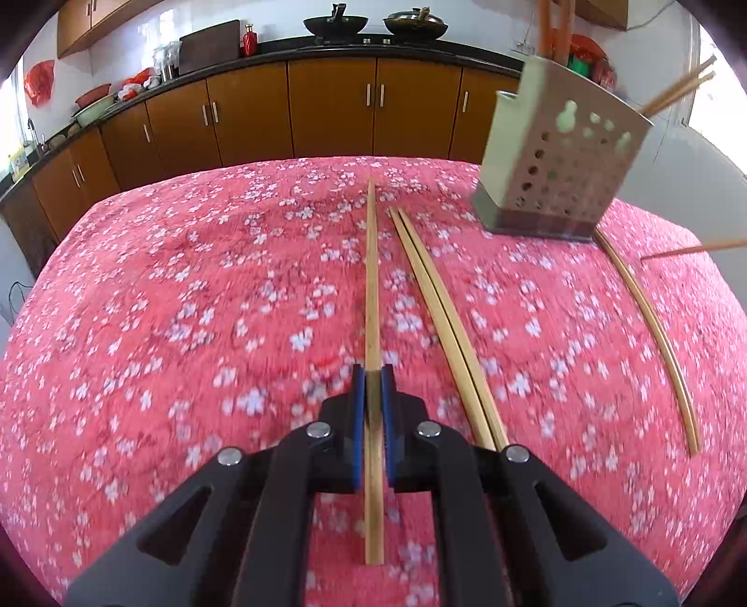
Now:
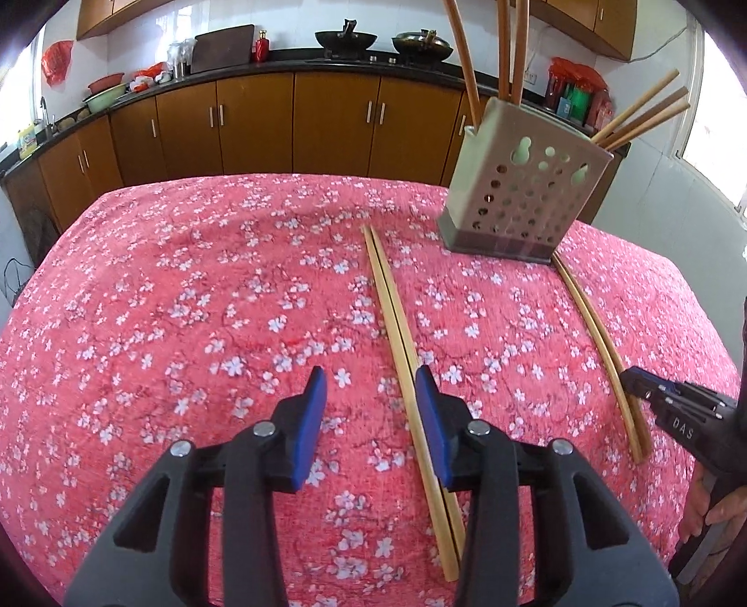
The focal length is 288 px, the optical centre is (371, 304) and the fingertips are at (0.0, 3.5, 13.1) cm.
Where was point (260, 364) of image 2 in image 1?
[286, 396]
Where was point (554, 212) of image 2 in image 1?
[598, 184]
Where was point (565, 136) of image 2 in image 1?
[608, 101]
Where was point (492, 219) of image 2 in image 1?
[536, 194]
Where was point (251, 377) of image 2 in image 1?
[277, 414]
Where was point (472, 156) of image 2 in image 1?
[511, 123]
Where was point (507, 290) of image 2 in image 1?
[559, 275]
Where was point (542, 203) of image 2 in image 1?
[587, 175]
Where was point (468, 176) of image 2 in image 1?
[507, 147]
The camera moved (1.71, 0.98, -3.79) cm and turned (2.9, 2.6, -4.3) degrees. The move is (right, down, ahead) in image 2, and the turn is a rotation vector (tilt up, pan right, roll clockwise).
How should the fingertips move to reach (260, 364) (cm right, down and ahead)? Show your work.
Match in image 1: (286, 396)
Lens distortion: small
With the camera's turn undone = (286, 396) rotated by (-2.9, -2.6, 4.3) degrees = (262, 406)
Shift in y = 406 - 364 = 42 px
Pixels from centre = 406 - 304 = 102 px
Depth = (focal length · move down - pixels from centre · move ahead) / shift = (288 · 0.98 - 102 · (-3.79)) / 42 = (282.24 - (-386.58)) / 42 = 668.82 / 42 = 15.9 cm
Right of the camera ≈ -6.6 cm
Down from the camera ≈ 3.6 cm
Offset = (right, down, depth) - fingertips = (-6.6, 3.6, 15.9) - (0.0, 3.5, 13.1) = (-6.6, 0.1, 2.8) cm
Would the fingertips close on that exact spot? no
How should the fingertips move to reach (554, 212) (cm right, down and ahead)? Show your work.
Match in image 1: (598, 184)
Lens distortion: too large to triangulate
Depth by eye ≈ 22.1 cm
Right of the camera ≈ 17.3 cm
Down from the camera ≈ -8.8 cm
Offset = (right, down, depth) - fingertips = (17.3, -8.8, 22.1) - (0.0, 3.5, 13.1) = (17.3, -12.3, 9.0) cm
Would the fingertips close on that exact spot? no
